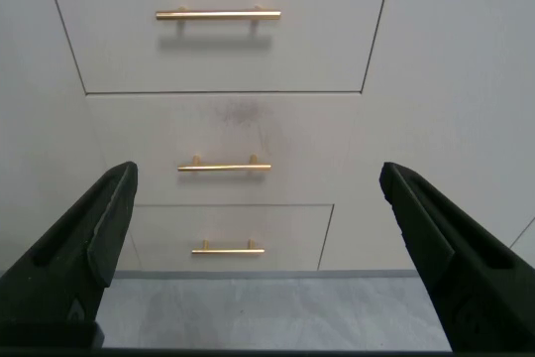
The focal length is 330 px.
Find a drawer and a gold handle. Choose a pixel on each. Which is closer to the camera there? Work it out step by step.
Drawer: at (301, 53), depth ≈ 45.8 cm
Gold handle: at (253, 251), depth ≈ 72.0 cm
Compare the depths: 45.8 < 72.0
Closer to the camera: drawer
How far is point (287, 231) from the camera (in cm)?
71.8
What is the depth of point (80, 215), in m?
0.10
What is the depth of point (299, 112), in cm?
51.9
